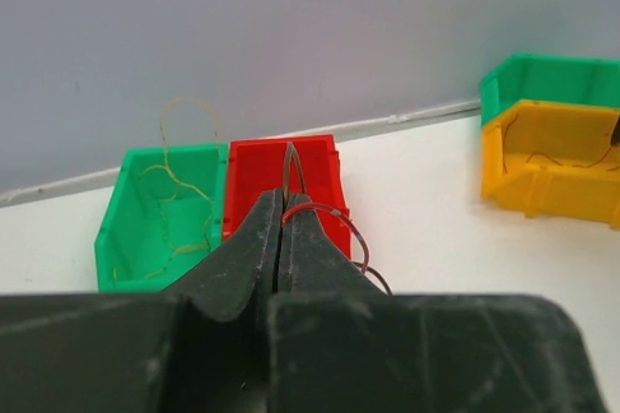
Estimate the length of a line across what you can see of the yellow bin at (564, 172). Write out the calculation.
Real size ≈ 13.2 cm
Opposite edges: (573, 217), (583, 106)
Size in the image = √((583 - 573)² + (217 - 106)²) = 111 px
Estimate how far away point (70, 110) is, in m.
0.618
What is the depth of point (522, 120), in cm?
60.6
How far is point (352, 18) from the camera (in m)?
0.629
